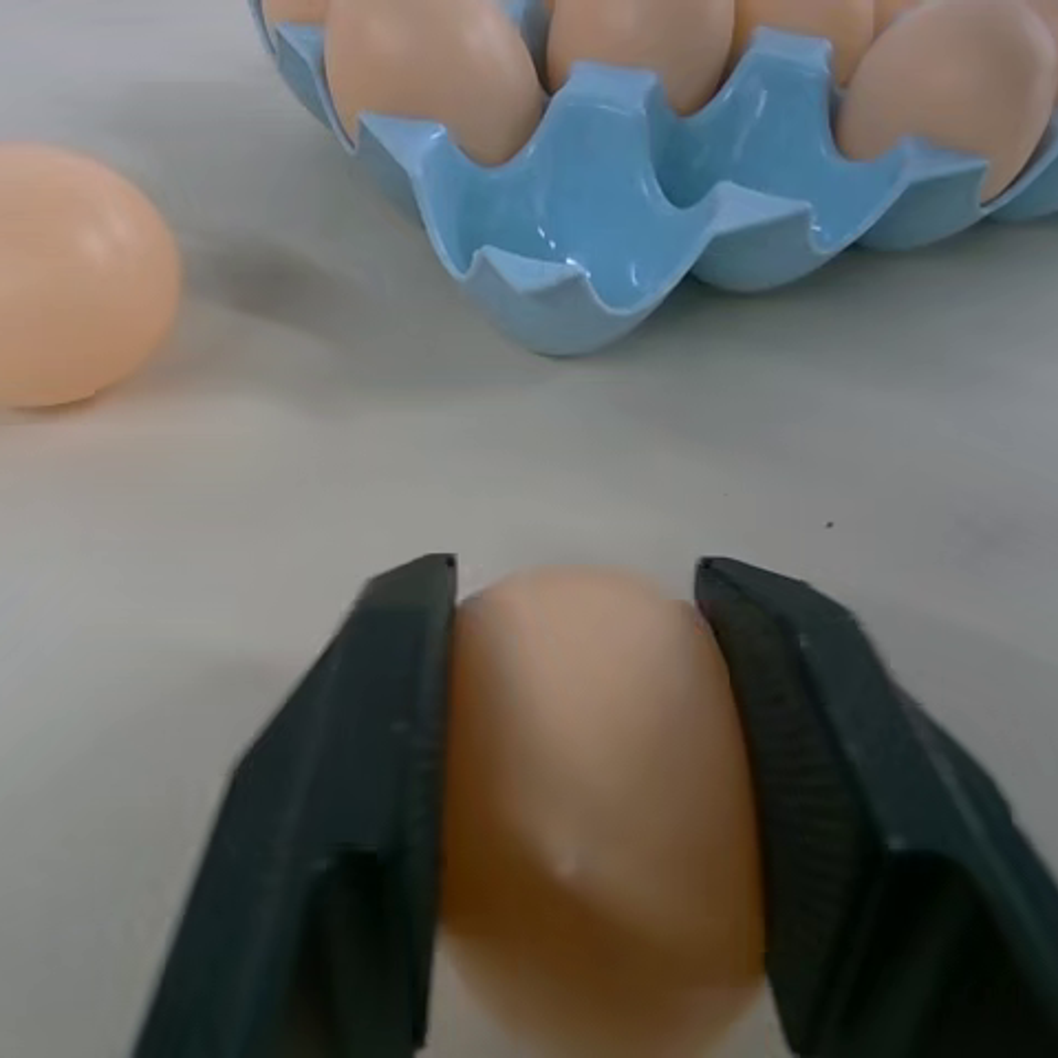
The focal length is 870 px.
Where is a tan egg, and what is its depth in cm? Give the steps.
Position in the image: (5, 274)
Endpoints: (3, 146), (3, 404)
Apparent size = 404 - 146 = 258 px
Actual size ≈ 3.8 cm
Depth = focal length · actual size / apparent size = 870 · 3.8 / 258 = 12.8 cm
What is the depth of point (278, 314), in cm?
17.2
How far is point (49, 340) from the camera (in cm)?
13.1
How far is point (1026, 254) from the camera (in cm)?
20.8
